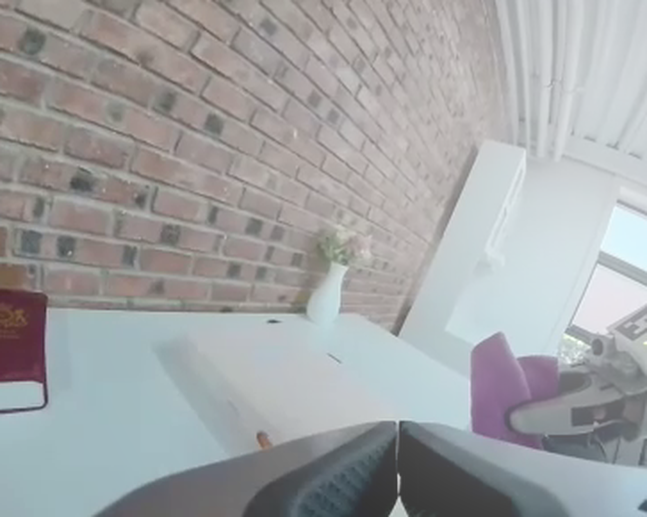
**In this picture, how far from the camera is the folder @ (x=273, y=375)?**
0.43m

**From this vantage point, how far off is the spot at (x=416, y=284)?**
1.62m

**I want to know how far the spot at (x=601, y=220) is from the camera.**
1.77m

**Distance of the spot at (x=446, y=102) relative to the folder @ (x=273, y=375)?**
1.30m

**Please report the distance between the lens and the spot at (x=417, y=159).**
1.12m

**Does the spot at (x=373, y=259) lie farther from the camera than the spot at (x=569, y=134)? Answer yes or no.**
no

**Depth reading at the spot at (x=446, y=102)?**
1.09m

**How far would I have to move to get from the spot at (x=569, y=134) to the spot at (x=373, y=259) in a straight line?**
2.67m

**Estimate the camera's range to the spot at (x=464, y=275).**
1.37m

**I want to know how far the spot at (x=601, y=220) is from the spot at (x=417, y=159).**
2.36m

